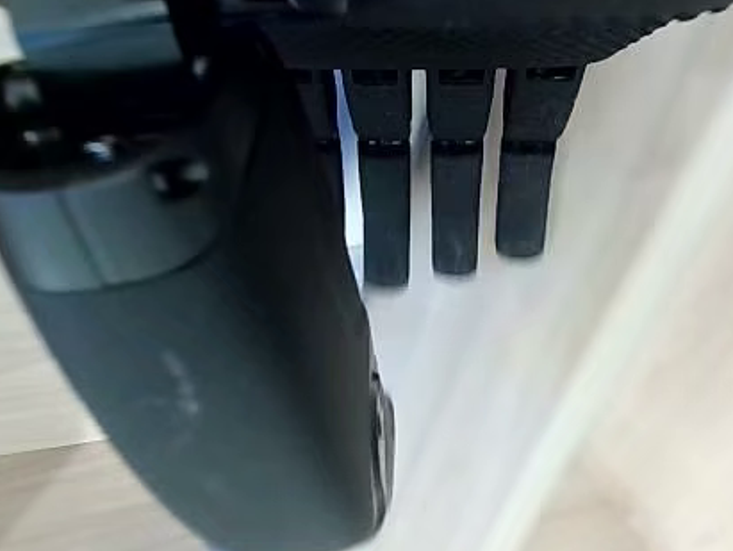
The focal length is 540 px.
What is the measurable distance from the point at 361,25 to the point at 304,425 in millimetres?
50

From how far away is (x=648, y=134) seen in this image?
128 millimetres

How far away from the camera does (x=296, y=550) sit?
0.272 ft

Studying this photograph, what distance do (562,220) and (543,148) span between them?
0.084ft

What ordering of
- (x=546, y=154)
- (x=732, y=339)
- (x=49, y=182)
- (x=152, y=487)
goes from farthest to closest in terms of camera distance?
1. (x=732, y=339)
2. (x=546, y=154)
3. (x=152, y=487)
4. (x=49, y=182)

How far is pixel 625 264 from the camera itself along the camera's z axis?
0.132 m

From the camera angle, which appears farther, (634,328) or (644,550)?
(644,550)

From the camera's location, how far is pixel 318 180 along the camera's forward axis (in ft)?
0.217

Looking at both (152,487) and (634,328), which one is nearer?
(152,487)

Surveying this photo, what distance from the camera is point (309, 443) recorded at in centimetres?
7.1

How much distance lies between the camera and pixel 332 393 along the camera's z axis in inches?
2.87

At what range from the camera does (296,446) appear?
0.231 feet

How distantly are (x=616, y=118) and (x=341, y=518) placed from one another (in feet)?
0.361

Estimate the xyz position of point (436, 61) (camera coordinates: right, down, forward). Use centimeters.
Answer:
(1.0, -3.3, 7.9)

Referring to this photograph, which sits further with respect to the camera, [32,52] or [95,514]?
[95,514]

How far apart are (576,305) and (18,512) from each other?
0.499 meters

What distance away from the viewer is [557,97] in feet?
0.343

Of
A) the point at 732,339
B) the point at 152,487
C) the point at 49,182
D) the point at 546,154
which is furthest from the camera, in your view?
the point at 732,339

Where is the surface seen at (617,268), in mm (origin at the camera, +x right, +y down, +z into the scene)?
(65, -2, 133)

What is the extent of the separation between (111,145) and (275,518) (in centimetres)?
5.2

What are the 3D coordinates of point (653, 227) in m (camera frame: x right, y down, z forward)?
(0.075, -0.012, 0.131)

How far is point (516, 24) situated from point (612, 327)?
0.317 feet

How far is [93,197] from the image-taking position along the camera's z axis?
4.8 cm
